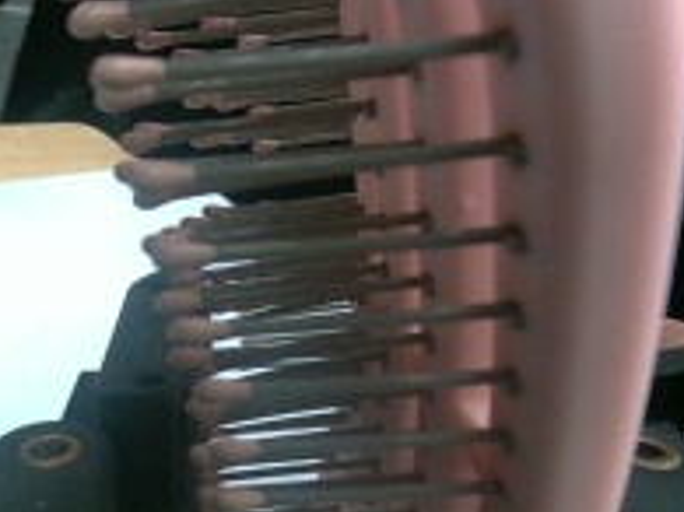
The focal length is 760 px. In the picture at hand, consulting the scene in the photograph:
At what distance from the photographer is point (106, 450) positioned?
0.071 m

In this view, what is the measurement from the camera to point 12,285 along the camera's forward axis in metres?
0.385

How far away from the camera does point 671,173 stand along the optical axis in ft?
0.180

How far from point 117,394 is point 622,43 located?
55 millimetres

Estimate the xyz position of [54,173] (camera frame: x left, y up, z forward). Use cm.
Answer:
(21.2, 6.1, 54.2)

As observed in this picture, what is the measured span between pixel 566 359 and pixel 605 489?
13mm

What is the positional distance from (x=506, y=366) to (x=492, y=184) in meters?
0.015

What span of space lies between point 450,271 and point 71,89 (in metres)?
1.443

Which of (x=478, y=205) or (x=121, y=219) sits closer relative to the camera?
(x=478, y=205)

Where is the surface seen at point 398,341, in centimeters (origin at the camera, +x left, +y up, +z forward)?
(-0.5, -0.8, 7.0)

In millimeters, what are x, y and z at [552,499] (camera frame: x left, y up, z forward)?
(-17, -20, 64)

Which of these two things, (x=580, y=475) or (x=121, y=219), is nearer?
(x=580, y=475)

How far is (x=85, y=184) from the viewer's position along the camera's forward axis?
0.516 metres

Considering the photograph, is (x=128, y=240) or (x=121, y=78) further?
(x=128, y=240)

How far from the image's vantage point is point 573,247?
56 mm

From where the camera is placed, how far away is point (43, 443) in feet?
0.231

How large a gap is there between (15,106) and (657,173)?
153.8 cm

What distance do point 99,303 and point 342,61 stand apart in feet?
1.251

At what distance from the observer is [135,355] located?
0.273 feet

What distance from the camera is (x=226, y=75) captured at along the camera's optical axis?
61 millimetres

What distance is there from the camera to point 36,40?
136.5 cm
